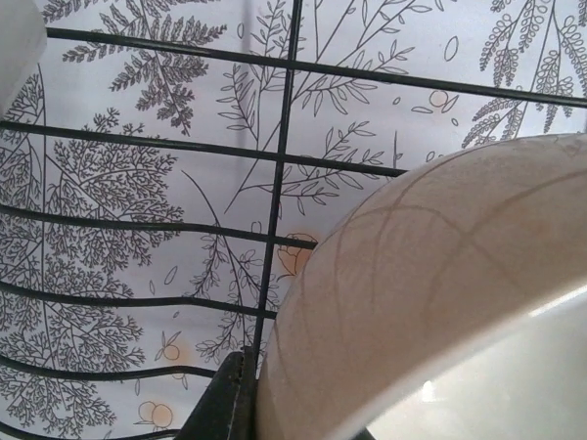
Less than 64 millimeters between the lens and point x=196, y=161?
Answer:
no
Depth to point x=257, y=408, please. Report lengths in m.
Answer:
Roughly 0.077 meters.
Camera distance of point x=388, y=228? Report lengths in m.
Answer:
That's 0.077 meters.
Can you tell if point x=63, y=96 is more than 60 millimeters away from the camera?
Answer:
yes
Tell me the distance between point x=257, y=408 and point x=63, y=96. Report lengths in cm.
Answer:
Roughly 13.8 centimeters.
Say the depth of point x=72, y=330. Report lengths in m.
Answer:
0.170 meters.
